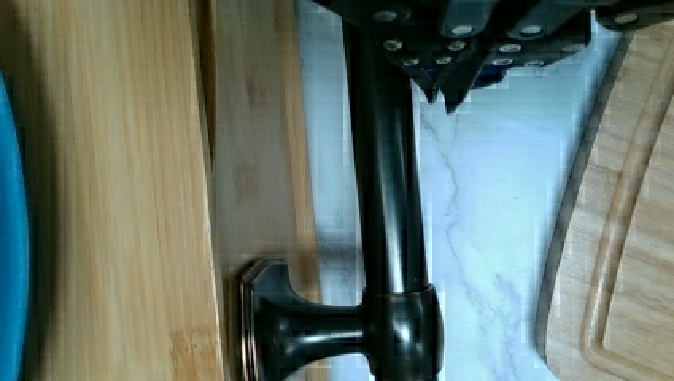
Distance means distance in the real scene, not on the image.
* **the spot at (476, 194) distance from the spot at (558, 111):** 5.5 cm
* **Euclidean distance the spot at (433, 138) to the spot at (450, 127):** 1.0 cm
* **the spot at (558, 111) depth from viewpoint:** 23.5 cm
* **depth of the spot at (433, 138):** 24.5 cm
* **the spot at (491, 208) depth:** 24.1 cm
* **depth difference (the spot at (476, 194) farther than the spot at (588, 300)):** 3.2 cm
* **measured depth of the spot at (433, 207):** 24.6 cm
